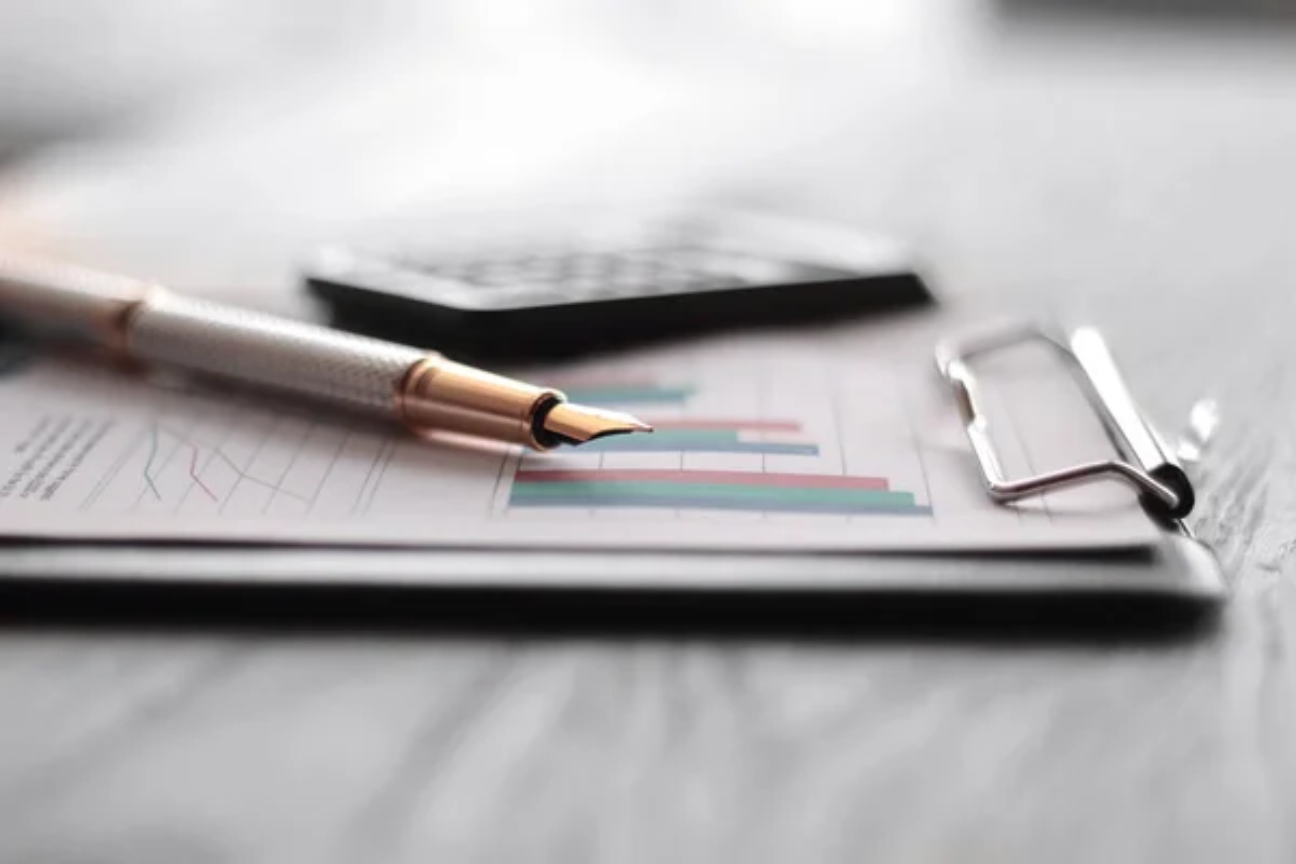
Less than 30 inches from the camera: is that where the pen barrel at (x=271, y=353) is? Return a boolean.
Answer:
True
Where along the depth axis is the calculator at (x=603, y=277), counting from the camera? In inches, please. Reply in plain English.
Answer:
The range from the camera to the calculator at (x=603, y=277) is 17.4 inches.
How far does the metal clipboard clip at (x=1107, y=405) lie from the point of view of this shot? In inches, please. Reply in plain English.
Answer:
From where the picture was taken, the metal clipboard clip at (x=1107, y=405) is about 15.0 inches away.
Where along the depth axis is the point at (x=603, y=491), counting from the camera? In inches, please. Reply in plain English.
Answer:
Looking through the camera, the point at (x=603, y=491) is about 13.9 inches away.
